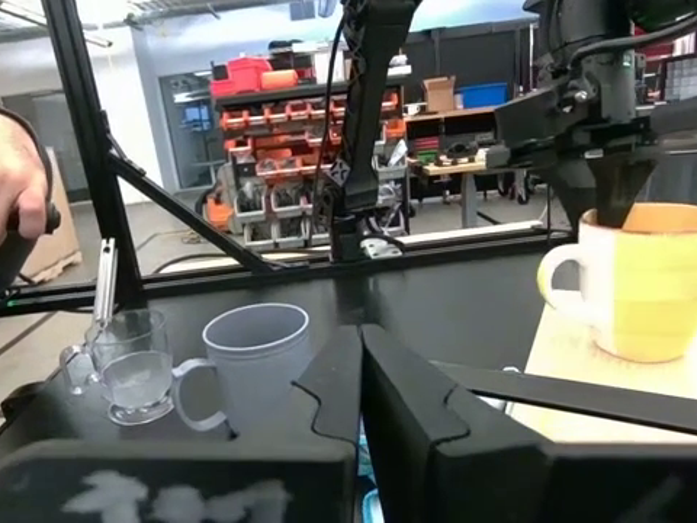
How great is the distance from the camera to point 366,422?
0.093m

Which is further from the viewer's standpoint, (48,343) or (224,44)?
(224,44)

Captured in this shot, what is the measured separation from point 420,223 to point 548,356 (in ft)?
10.155

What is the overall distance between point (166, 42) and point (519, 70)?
3.192 m

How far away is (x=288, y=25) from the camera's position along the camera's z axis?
4.405 meters

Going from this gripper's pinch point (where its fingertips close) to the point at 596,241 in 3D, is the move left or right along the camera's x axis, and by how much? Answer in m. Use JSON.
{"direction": "right", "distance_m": 0.182}

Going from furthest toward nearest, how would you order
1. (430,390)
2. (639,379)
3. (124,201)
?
1. (124,201)
2. (639,379)
3. (430,390)

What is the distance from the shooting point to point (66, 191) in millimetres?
3524

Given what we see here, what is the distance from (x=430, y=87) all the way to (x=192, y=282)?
3343 mm

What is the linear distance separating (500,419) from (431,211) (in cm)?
374.0

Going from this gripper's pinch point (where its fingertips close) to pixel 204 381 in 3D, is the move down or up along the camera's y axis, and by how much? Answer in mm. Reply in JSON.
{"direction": "down", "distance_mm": 101}

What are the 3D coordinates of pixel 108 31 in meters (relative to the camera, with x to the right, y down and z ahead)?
(-2.271, -2.174, 4.250)

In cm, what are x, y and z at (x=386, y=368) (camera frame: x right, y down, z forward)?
(0.6, 1.8, 8.2)

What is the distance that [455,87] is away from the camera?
3.771 meters

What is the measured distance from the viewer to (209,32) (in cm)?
438.0

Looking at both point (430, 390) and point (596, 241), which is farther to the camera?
point (596, 241)

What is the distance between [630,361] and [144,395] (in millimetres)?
404

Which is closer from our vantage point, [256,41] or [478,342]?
[478,342]

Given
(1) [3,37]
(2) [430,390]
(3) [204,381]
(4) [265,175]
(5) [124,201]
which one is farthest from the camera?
(1) [3,37]

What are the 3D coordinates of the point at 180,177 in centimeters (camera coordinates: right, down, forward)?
(-172.3, -85.5, 470.0)

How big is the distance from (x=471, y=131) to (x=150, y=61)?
306.8 centimetres

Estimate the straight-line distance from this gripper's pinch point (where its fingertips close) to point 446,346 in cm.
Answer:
40.5

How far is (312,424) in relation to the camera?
0.200 feet

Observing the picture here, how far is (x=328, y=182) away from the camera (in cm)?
71.5

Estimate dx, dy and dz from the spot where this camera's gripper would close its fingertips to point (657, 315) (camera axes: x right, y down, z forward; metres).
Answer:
(0.213, 0.019, 0.235)

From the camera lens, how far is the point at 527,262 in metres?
0.708

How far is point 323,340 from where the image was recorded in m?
0.532
